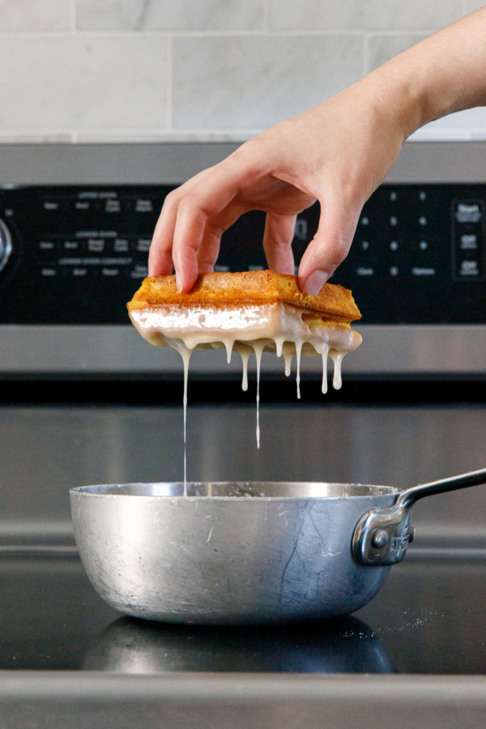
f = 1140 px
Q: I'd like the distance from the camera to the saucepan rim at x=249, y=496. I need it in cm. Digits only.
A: 66.8
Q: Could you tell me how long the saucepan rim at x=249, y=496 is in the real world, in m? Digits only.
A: 0.183
